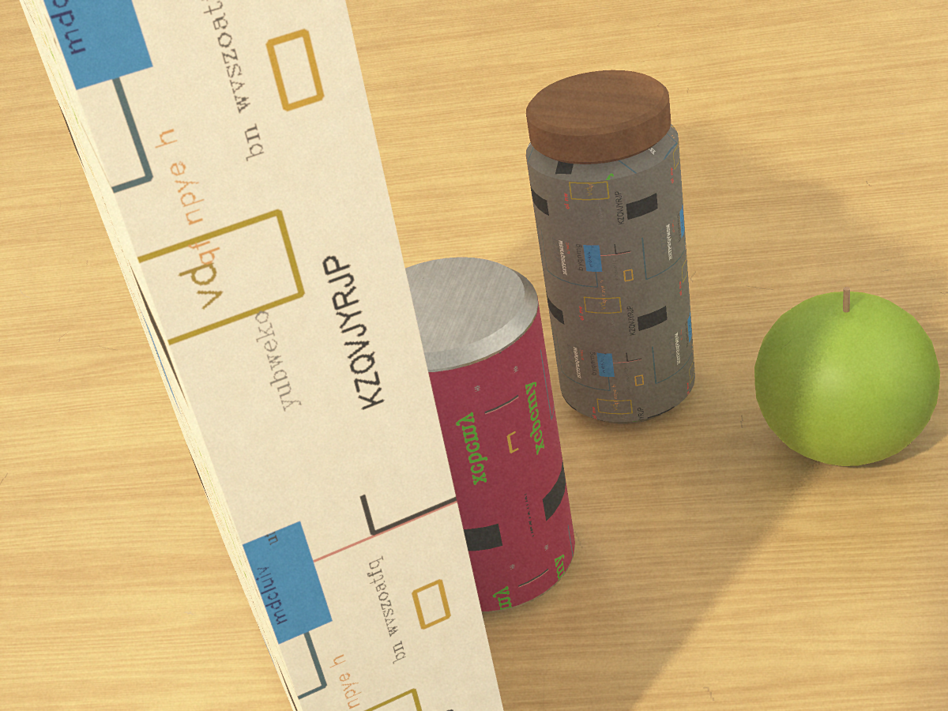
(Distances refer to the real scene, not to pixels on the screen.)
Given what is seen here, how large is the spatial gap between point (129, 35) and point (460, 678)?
0.646 feet

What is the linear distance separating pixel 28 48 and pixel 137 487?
2.171ft

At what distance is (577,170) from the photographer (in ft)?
1.572

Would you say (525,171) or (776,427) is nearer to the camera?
(776,427)

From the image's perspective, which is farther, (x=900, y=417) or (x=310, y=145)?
(x=900, y=417)

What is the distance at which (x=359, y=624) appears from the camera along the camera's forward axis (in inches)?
12.54

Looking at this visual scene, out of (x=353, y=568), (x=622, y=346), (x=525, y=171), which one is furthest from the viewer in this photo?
(x=525, y=171)

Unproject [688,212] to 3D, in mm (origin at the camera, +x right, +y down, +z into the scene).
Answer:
(118, -79, 691)

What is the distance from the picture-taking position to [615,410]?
1.775ft

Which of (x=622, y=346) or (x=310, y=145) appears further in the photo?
(x=622, y=346)

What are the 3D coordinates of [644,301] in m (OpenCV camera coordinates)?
(0.069, -0.022, 0.509)

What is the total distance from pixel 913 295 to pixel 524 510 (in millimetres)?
257

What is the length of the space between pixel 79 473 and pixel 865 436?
0.351 metres

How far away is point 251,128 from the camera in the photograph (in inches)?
9.56

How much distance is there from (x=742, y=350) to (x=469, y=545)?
19.6 cm

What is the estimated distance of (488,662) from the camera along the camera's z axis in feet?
1.134

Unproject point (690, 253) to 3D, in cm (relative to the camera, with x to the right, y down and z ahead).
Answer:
(11.3, -5.4, 65.7)

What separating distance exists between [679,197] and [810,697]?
7.79 inches

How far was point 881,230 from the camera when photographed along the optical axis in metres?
0.646

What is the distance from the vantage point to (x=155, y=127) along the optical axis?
0.235 meters

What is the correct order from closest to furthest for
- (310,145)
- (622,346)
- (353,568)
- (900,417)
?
(310,145) → (353,568) → (900,417) → (622,346)

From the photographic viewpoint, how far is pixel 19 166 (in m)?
0.888

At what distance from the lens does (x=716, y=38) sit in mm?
877
